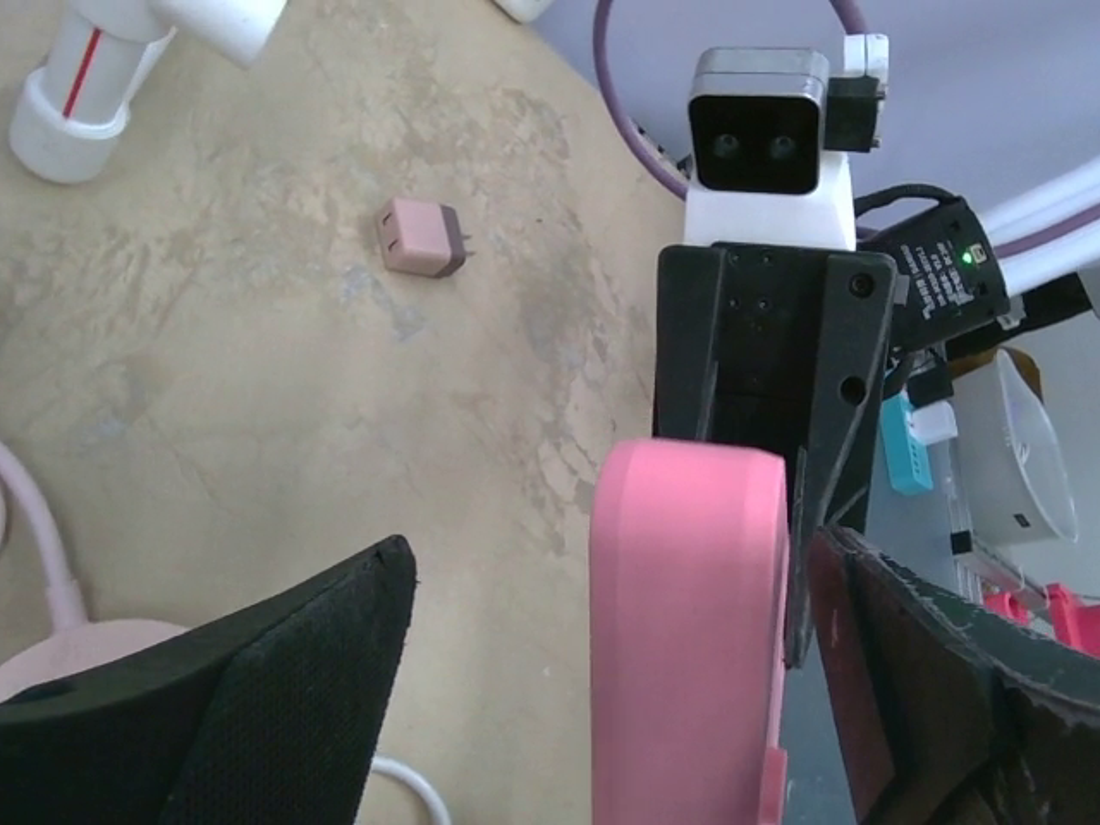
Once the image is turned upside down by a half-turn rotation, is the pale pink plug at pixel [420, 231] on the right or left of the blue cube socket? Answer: Right
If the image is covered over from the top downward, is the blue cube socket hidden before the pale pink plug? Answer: No
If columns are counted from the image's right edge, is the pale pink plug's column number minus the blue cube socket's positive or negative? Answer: Positive
